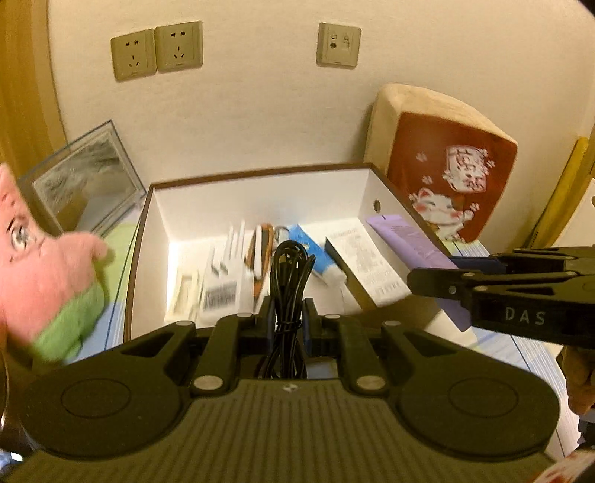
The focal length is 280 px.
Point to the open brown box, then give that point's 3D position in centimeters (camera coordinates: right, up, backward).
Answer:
(257, 195), at (-4.9, 6.1, -41.1)

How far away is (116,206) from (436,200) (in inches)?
22.58

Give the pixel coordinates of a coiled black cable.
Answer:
(289, 275)

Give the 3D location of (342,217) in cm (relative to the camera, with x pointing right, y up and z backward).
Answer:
(9.5, 3.4, -48.8)

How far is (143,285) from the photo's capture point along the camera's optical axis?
26.4cm

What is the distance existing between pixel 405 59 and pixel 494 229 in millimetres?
934

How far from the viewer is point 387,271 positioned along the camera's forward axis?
1.193ft

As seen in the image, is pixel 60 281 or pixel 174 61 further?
pixel 174 61

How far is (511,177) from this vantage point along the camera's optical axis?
0.801 metres

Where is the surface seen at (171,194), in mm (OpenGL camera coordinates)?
(-169, 60, -369)

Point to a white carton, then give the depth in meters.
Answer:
(364, 260), 0.376 meters

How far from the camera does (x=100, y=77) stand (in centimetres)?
35.9

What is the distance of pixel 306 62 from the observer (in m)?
0.450

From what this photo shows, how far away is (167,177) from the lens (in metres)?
0.542

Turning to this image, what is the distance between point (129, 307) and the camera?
21.5 cm

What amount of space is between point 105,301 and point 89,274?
0.071m

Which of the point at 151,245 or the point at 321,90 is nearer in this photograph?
the point at 151,245

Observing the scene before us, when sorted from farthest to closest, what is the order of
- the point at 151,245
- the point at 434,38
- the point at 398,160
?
the point at 434,38 → the point at 398,160 → the point at 151,245

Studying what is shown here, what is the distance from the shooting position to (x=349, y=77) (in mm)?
485

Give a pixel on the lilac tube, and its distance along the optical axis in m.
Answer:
(405, 238), 0.187 m

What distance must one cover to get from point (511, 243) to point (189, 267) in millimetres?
1586
